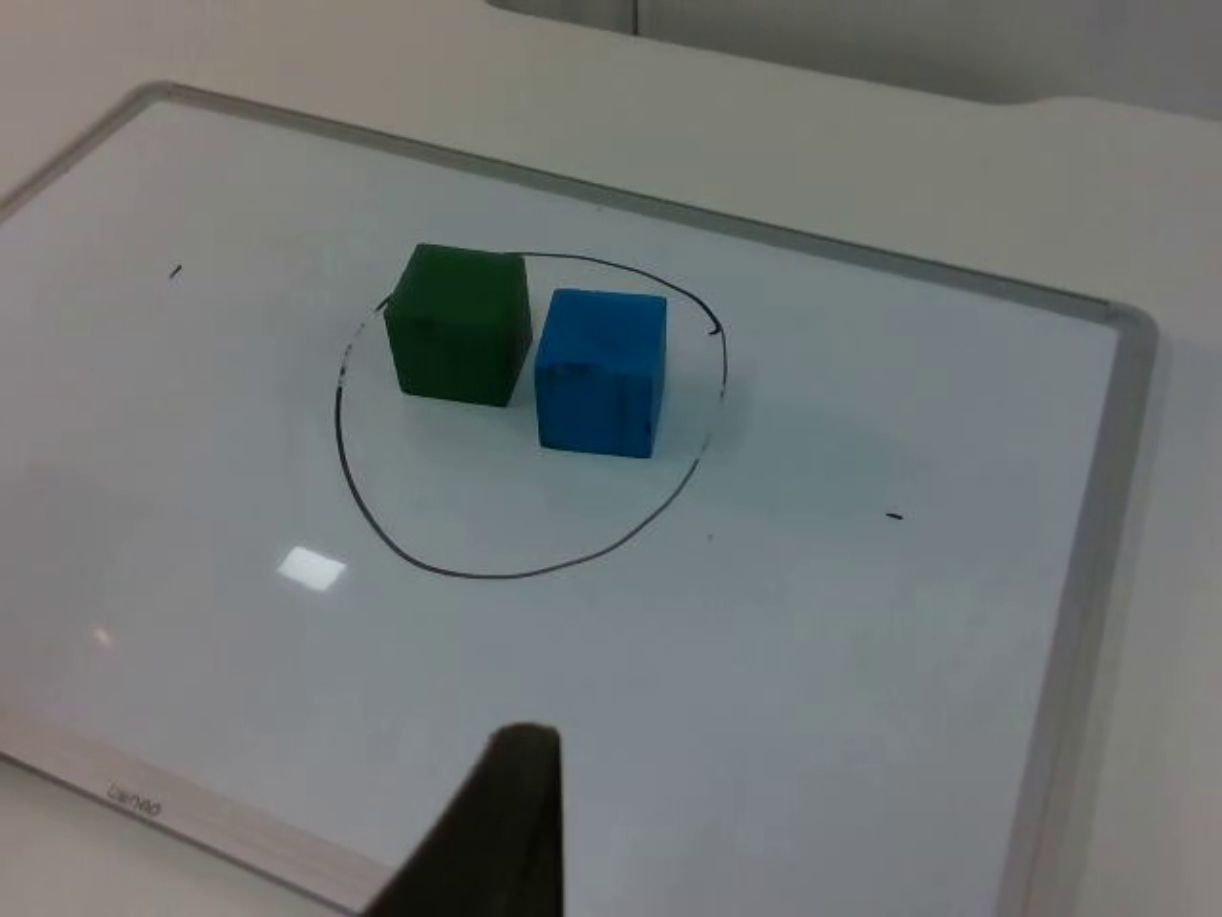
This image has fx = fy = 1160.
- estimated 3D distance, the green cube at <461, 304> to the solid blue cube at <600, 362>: 7.1 centimeters.
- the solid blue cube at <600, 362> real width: 5.3 centimeters.
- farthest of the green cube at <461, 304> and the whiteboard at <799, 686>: The green cube.
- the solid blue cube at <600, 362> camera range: 46.7 centimeters.
